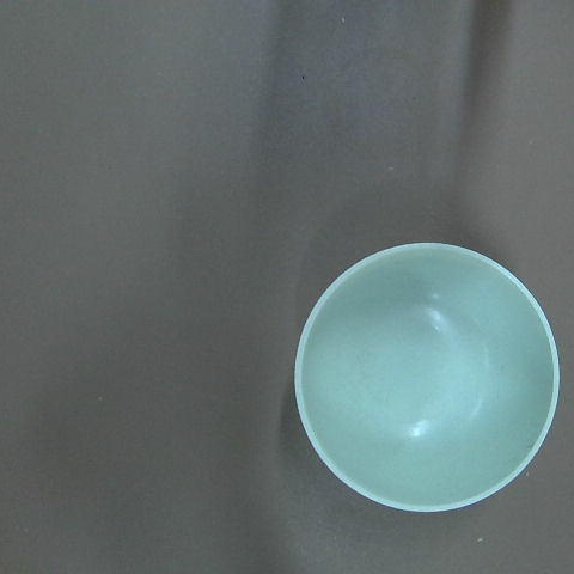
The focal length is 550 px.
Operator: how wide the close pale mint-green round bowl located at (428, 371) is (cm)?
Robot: I'd say 13.5 centimetres.
